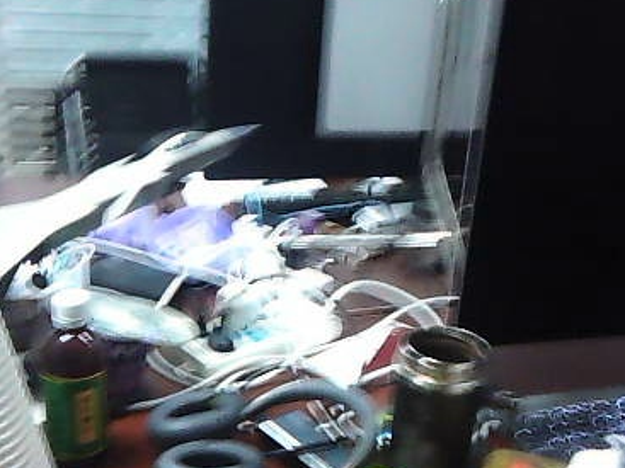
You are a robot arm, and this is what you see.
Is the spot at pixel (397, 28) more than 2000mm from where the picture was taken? no
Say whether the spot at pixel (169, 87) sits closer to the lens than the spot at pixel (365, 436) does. no
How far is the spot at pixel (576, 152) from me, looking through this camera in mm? about 705mm
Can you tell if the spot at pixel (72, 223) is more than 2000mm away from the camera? no
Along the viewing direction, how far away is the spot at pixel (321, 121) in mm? about 1198mm
